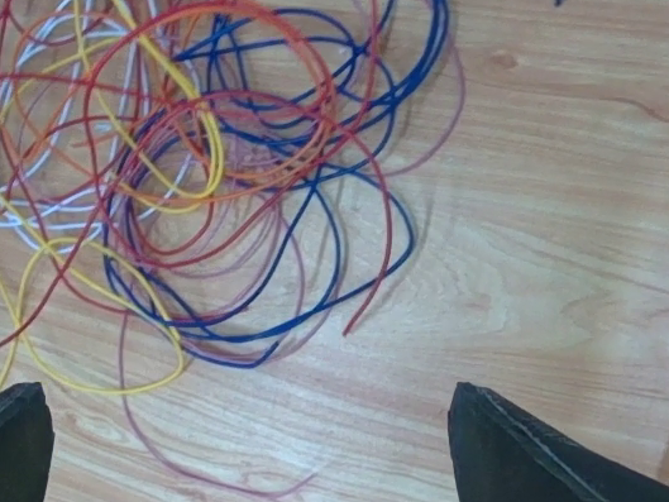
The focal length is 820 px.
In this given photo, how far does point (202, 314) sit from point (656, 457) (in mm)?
187

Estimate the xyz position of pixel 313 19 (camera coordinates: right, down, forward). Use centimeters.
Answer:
(-1.0, -9.4, 33.9)

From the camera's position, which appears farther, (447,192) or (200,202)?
(200,202)

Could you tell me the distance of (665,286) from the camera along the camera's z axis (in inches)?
11.80

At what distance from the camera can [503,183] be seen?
12.45 inches

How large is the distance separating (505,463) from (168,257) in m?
0.26

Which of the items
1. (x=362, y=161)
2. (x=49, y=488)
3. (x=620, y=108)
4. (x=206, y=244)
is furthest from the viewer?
(x=49, y=488)

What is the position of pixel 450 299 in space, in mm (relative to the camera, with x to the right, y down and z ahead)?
(44, 19, 322)

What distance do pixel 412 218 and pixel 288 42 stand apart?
8.9 centimetres

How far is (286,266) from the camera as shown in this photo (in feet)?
1.12

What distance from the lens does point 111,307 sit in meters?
0.37

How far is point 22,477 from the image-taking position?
0.12m

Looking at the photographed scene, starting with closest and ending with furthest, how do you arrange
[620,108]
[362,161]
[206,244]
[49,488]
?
1. [620,108]
2. [362,161]
3. [206,244]
4. [49,488]

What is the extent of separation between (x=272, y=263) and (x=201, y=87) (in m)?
0.08

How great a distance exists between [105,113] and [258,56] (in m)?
0.08

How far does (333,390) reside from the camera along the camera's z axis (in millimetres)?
336

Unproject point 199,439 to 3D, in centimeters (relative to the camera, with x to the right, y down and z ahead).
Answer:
(-6.1, 8.4, 35.4)

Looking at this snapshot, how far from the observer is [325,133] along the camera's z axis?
1.102 ft

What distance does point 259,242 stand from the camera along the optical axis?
346 mm

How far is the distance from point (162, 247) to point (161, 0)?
0.11 m

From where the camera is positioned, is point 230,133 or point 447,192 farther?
point 230,133

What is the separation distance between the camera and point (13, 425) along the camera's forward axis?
12.0 centimetres
